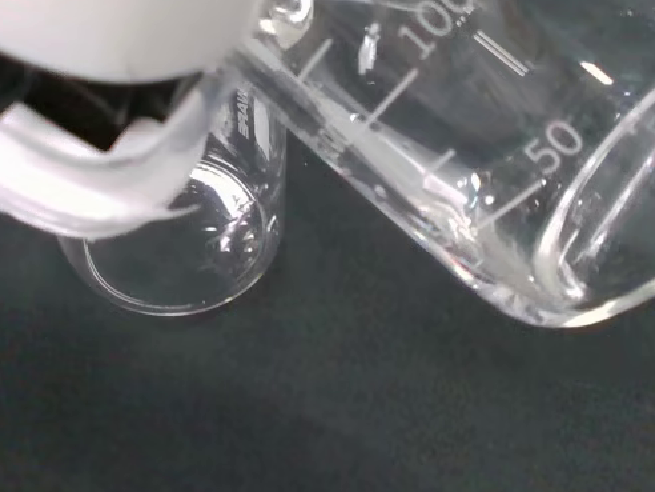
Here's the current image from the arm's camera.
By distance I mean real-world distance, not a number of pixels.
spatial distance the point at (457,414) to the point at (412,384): 0.5 inches
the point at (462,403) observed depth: 8.5 inches
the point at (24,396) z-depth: 8.1 inches
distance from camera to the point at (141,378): 8.4 inches
